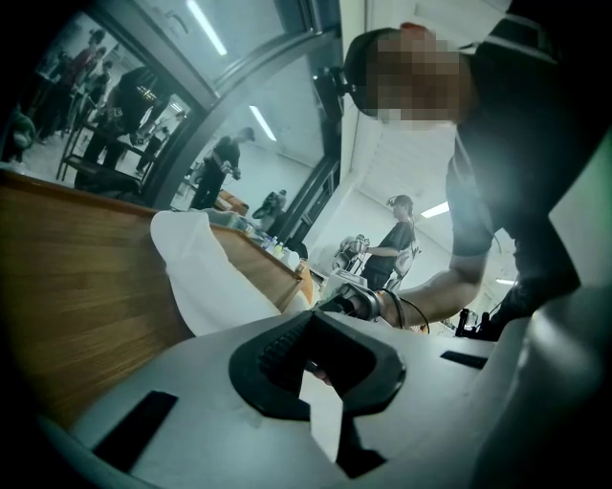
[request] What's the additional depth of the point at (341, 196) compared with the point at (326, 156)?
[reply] 2.9 feet
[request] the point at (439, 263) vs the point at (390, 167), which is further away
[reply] the point at (439, 263)
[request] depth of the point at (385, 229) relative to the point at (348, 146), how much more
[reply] 5.4 feet
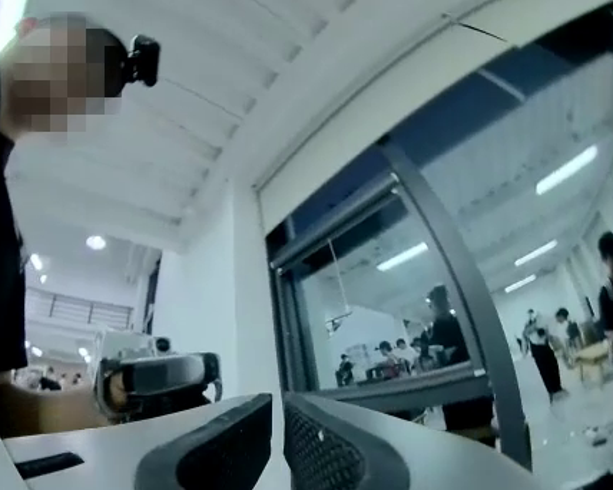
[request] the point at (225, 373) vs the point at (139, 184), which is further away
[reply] the point at (139, 184)
